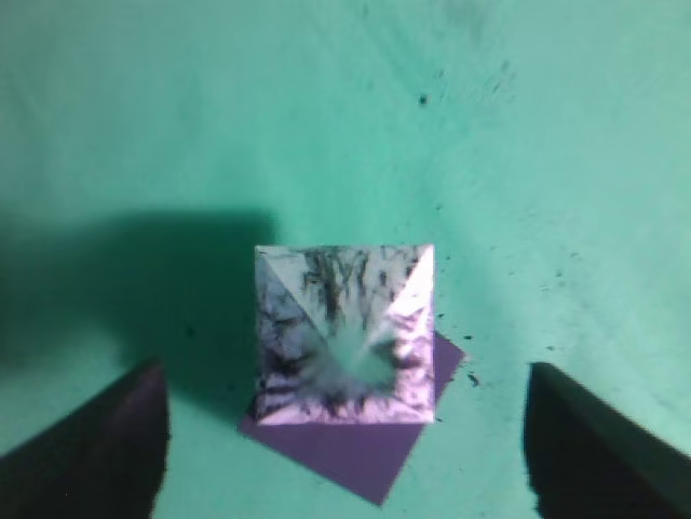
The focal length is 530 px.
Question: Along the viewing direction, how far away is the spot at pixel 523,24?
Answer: 250mm

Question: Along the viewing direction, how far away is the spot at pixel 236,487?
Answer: 240mm

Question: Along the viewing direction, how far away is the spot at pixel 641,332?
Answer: 254mm

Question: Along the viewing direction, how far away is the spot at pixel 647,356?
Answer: 255mm

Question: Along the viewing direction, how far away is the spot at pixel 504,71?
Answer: 248mm

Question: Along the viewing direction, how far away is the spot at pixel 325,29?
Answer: 246mm

